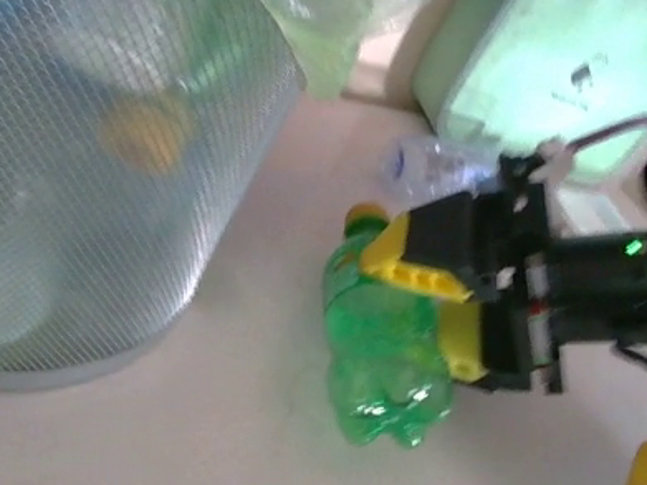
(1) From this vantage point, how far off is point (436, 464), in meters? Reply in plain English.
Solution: Point (436, 464) has a depth from the camera of 0.375 m.
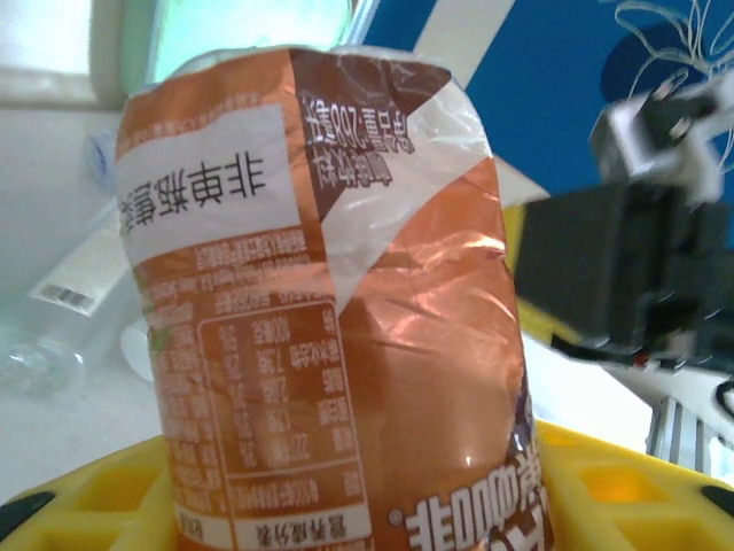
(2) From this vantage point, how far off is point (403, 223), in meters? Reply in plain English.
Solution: Point (403, 223) has a depth from the camera of 0.060 m.
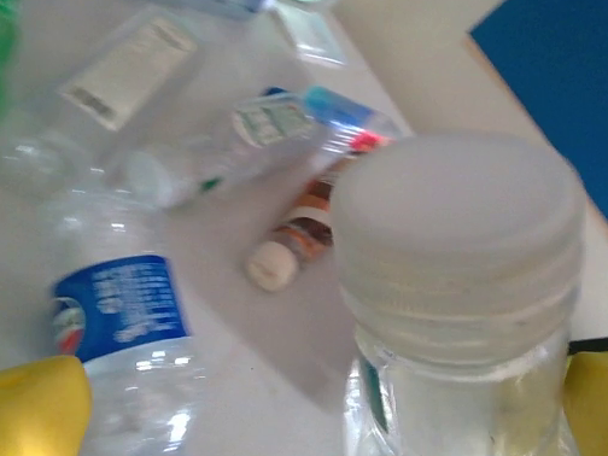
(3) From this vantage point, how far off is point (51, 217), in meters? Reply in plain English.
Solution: Point (51, 217) has a depth from the camera of 0.269 m.
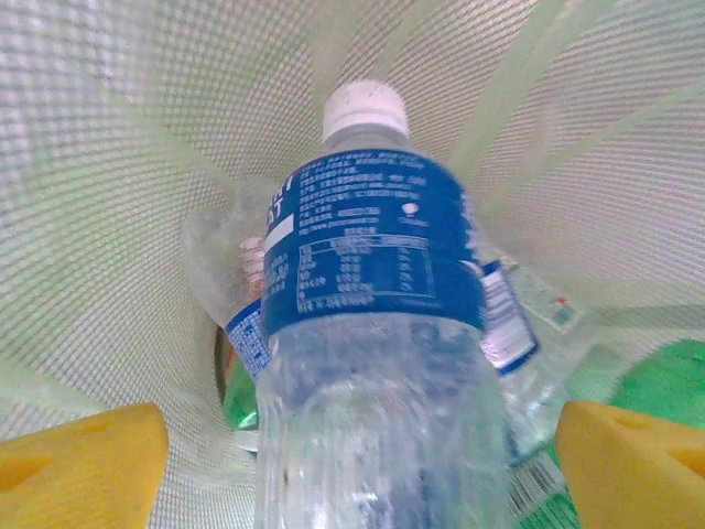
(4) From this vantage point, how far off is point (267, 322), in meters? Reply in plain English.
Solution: Point (267, 322) has a depth from the camera of 0.095 m.
